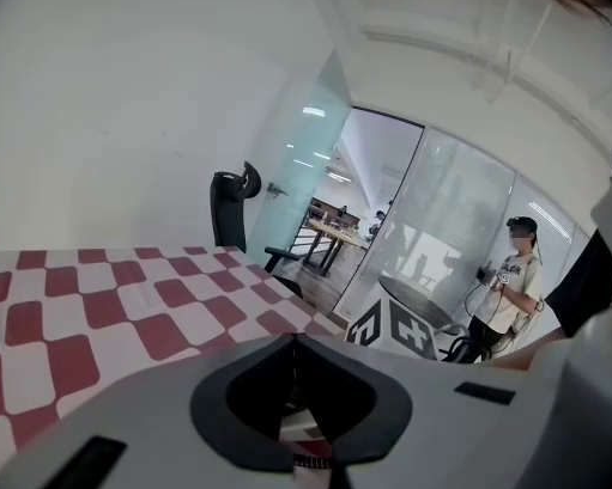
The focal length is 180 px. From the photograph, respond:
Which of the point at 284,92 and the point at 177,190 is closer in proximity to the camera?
the point at 177,190

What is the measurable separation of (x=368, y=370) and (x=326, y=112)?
202.5cm

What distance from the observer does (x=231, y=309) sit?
1.149 ft

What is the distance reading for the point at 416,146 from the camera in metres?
1.699

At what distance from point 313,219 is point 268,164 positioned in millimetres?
1969

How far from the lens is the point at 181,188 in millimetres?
862

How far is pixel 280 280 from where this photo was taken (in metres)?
1.224

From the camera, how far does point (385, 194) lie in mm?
2307

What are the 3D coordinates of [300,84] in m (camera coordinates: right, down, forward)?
(-0.027, -1.227, 1.120)

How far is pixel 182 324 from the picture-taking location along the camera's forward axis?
0.253 meters

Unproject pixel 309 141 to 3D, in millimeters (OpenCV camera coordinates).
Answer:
(44, -979, 1589)

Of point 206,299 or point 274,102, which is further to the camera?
point 274,102

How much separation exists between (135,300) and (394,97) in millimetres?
2651

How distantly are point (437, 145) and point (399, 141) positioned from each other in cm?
48.4

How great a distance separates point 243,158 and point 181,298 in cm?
108.5

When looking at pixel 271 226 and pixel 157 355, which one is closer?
pixel 157 355

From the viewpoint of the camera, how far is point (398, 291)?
135.4 cm

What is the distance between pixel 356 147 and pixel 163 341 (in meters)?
2.730

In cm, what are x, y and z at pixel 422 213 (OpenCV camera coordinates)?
(122.2, -32.6, 173.4)

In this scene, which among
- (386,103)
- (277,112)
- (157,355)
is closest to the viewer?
(157,355)

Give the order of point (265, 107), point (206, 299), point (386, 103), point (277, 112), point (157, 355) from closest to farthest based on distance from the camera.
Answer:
1. point (157, 355)
2. point (206, 299)
3. point (265, 107)
4. point (277, 112)
5. point (386, 103)

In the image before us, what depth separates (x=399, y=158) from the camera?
200.4cm

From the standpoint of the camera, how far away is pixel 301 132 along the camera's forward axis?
4.701ft
